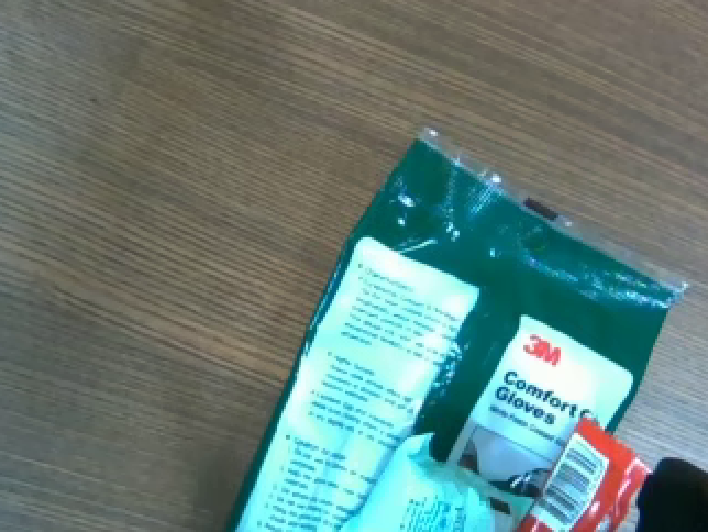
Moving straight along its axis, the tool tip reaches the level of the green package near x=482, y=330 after 0.160 m.
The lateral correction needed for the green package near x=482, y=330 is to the right.
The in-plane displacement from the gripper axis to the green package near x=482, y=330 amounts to 0.082 m right and 0.074 m down.
